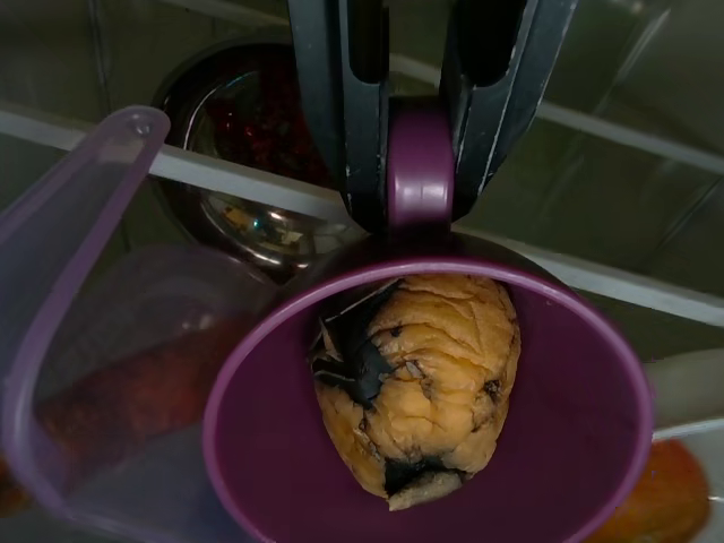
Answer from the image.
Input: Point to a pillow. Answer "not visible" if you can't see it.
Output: not visible
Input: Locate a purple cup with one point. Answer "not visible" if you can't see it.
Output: (430, 442)
